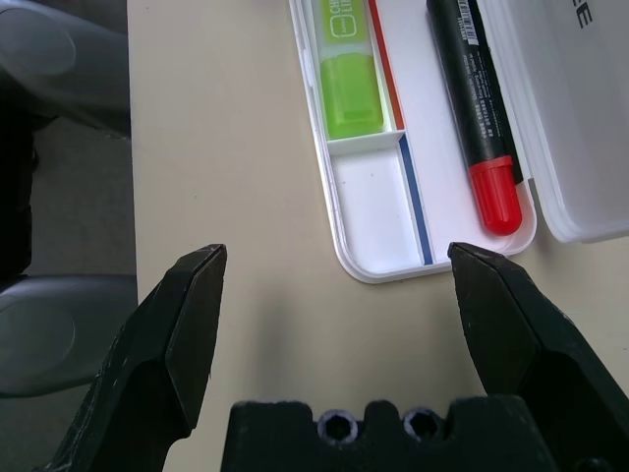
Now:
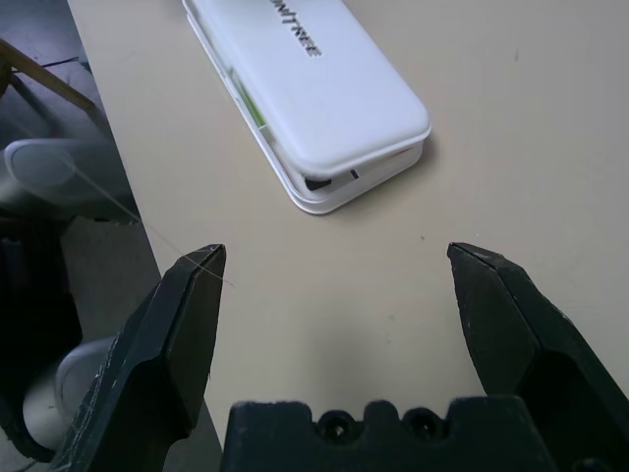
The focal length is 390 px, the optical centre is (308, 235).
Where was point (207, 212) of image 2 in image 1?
[224, 224]
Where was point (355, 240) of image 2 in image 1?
[397, 330]
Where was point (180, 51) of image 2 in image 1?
out of view
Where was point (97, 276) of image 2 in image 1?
[74, 159]
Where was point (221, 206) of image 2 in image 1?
[244, 223]
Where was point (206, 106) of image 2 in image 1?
[265, 74]
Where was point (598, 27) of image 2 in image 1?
out of view
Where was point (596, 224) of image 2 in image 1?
out of view
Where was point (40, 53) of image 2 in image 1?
out of view
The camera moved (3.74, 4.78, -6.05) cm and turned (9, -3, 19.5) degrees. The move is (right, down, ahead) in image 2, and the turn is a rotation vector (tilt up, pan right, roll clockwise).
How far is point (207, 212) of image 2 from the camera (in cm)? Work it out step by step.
Match in image 1: (224, 224)
Lens distortion: small
With the camera's turn undone = (224, 224) rotated by (-9, 3, -19.5) degrees = (255, 310)
Disparity in y = 310 - 212 = 98 px
Pixels from centre = 310 - 235 = 75 px
Depth = (focal length * move down - pixels from centre * move ahead) / disparity = (390 * 4.78 - 75 * (-6.05)) / 98 = (1864.2 - (-453.75)) / 98 = 2317.95 / 98 = 23.7 cm
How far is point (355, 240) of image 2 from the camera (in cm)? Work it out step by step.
Match in image 1: (397, 330)
Lens distortion: small
With the camera's turn undone = (397, 330) rotated by (-9, 3, -19.5) degrees = (462, 357)
Disparity in y = 357 - 240 = 117 px
Pixels from centre = 357 - 235 = 122 px
Depth = (focal length * move down - pixels from centre * move ahead) / disparity = (390 * 4.78 - 122 * (-6.05)) / 117 = (1864.2 - (-738.1)) / 117 = 2602.3 / 117 = 22.2 cm
